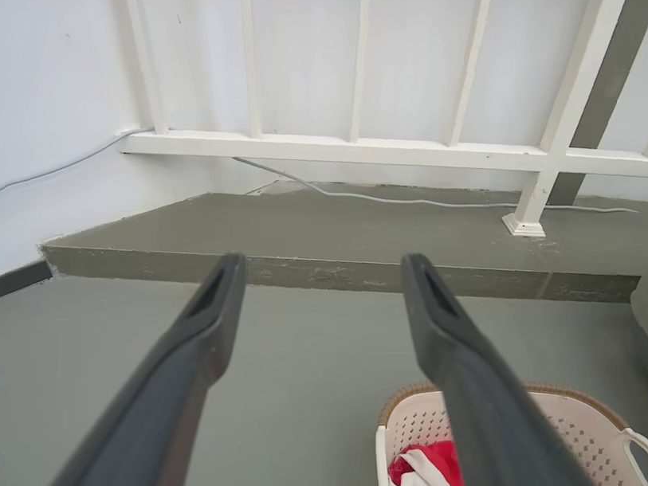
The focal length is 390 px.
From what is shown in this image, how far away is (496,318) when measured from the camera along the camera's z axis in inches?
29.58

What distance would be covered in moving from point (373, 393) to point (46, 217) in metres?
0.69

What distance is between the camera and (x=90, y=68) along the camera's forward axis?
26.05 inches

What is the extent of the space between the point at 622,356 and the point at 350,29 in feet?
2.74

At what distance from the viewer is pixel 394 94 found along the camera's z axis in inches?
37.38

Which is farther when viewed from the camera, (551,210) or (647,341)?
(551,210)

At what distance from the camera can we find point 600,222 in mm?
926

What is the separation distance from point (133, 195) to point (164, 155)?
0.362 ft

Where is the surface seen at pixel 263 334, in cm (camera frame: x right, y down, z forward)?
(-10.8, 16.3, 69.5)

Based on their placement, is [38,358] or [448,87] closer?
[38,358]

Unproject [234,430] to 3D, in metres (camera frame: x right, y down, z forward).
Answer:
(-0.127, 0.268, 0.549)

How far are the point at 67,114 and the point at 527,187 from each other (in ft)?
2.98

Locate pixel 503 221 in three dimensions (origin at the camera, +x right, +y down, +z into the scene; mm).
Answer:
(410, -50, 909)

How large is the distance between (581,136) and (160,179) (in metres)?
0.99

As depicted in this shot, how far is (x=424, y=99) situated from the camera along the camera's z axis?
37.56 inches

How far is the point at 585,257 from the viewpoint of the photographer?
0.81 metres

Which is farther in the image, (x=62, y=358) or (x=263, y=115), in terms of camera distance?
(x=263, y=115)

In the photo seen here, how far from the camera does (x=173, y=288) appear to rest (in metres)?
0.78

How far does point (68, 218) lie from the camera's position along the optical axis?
764mm

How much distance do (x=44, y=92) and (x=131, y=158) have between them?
0.19 metres

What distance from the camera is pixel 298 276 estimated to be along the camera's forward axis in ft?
2.56
